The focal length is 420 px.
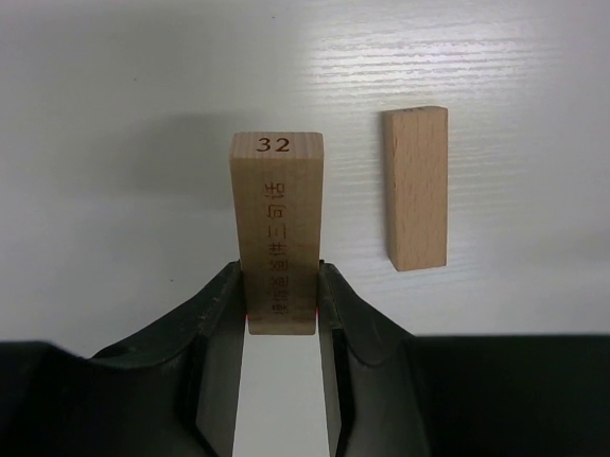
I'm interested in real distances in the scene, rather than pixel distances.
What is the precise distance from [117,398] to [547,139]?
0.688ft

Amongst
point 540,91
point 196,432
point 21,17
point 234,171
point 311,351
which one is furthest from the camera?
point 311,351

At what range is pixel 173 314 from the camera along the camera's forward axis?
0.095 meters

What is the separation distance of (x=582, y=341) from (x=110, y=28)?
19.3 cm

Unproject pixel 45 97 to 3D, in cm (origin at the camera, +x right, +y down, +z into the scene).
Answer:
(-11.3, -5.7, 17.6)

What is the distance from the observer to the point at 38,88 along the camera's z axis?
175 mm

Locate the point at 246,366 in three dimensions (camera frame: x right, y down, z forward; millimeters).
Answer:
(-32, 76, 230)

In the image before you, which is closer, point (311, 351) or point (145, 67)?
point (145, 67)

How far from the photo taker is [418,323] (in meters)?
0.227

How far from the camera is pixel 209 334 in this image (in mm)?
83

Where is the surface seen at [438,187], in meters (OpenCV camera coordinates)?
(0.060, -0.019, 0.187)

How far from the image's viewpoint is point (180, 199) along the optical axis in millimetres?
195

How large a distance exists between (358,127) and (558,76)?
0.093 m

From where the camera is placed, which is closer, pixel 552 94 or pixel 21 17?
pixel 21 17

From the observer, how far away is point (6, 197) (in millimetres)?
190

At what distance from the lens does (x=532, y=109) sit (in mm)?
190

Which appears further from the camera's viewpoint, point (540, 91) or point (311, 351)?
point (311, 351)

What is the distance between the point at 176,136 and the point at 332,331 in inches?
5.28

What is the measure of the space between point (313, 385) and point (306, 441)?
0.139 feet

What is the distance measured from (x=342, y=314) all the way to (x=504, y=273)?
0.518ft

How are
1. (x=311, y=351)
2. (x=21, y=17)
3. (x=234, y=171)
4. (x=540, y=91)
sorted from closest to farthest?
(x=234, y=171) → (x=21, y=17) → (x=540, y=91) → (x=311, y=351)

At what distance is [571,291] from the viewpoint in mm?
225

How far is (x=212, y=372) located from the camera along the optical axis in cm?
8.5
